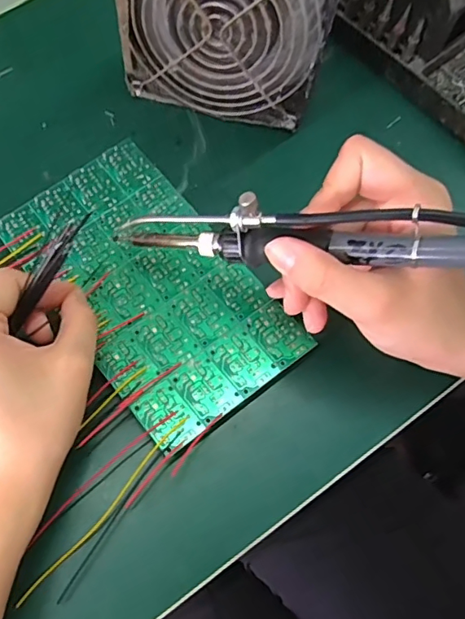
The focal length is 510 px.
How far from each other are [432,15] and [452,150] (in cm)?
7.9

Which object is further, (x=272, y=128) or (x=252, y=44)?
(x=272, y=128)

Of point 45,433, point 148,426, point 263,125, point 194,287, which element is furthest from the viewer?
point 263,125

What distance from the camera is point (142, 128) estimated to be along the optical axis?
0.350 metres

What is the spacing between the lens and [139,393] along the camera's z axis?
26.3 centimetres

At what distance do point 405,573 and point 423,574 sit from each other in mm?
11

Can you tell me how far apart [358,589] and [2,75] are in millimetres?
441

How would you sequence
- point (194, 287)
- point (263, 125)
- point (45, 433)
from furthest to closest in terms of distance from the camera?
point (263, 125), point (194, 287), point (45, 433)

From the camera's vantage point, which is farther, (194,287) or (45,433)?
(194,287)

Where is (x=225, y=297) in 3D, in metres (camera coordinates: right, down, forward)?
(-0.006, -0.005, 0.292)

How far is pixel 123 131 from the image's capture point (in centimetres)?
34.9

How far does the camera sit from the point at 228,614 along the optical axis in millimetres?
366

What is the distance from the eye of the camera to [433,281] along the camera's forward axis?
0.244 meters

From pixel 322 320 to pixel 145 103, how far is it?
0.198 metres

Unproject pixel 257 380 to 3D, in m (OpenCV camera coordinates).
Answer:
(0.012, 0.039, 0.274)

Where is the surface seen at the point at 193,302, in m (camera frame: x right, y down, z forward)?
(-0.024, -0.003, 0.288)

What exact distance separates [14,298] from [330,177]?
0.506 ft

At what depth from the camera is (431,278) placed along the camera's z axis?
24.3 cm

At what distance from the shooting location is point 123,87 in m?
0.358

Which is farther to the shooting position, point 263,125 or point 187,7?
point 263,125

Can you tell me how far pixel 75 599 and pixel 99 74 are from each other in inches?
13.07

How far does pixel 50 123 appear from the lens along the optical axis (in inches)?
13.56

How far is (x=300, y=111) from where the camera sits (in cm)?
34.6
